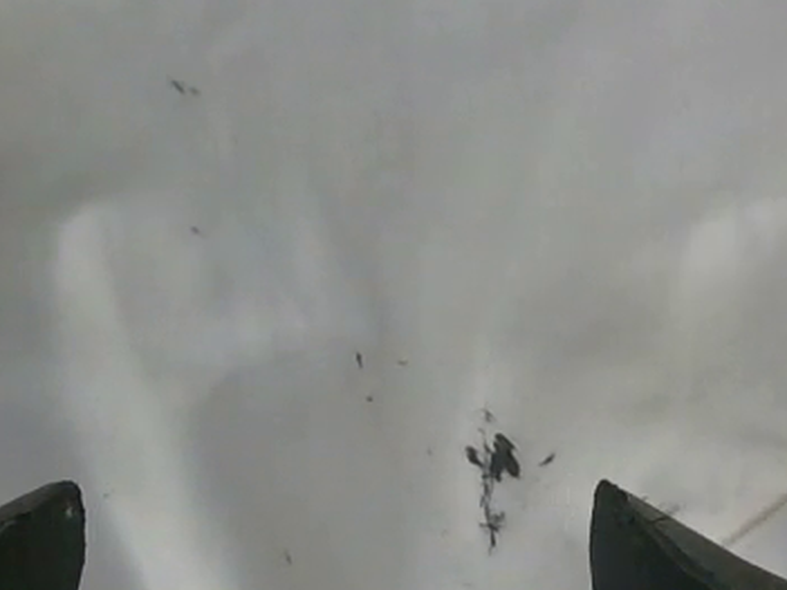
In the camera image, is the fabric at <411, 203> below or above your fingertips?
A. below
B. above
B.
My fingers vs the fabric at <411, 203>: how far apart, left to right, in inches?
0.7 inches right
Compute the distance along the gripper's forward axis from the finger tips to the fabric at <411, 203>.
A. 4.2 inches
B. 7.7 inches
A.
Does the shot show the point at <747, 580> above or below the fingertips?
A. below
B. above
A.
